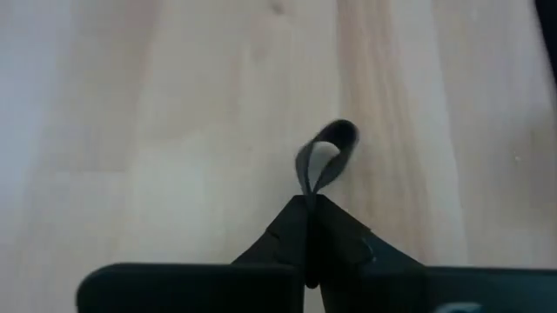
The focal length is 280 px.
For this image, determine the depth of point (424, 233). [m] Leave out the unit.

0.111

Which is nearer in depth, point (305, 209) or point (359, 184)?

point (305, 209)

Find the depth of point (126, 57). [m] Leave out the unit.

0.142

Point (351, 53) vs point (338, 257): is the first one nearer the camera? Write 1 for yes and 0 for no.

0

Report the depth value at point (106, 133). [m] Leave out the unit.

0.131

